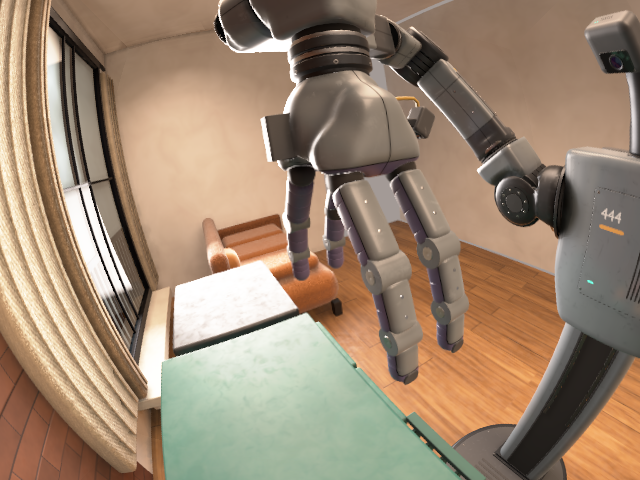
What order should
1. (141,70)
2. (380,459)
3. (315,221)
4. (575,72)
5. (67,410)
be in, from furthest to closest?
(315,221) > (141,70) > (575,72) > (67,410) > (380,459)

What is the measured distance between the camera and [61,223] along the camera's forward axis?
2.890ft

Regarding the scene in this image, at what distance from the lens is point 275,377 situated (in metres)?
0.635

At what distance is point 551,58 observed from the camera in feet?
5.057

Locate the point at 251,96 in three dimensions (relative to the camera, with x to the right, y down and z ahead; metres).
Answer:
(-0.771, -1.615, 2.828)

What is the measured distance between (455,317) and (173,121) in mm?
3181

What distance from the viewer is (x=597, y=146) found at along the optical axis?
1471 mm

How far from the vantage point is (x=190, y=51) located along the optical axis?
2376mm

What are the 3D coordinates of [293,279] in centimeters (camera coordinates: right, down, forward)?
(-20.4, 30.3, 214.4)

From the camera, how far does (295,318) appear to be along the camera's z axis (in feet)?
2.837

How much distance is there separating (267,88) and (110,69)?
1849 mm

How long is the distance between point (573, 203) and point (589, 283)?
13.3 centimetres

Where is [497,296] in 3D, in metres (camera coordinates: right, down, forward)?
(1.581, 0.503, 2.134)

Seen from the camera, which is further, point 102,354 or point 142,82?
point 142,82

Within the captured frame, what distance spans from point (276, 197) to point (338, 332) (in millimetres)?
1813

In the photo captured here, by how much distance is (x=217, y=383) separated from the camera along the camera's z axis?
2.051 feet

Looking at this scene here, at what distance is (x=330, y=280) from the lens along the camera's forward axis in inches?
85.87

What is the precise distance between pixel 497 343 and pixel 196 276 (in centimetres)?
311.2

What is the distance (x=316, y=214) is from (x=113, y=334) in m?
2.782

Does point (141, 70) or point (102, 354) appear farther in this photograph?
point (141, 70)

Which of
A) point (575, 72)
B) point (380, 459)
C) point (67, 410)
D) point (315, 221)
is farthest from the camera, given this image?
point (315, 221)

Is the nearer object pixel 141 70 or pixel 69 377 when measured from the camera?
pixel 69 377

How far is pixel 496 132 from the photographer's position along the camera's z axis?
414mm
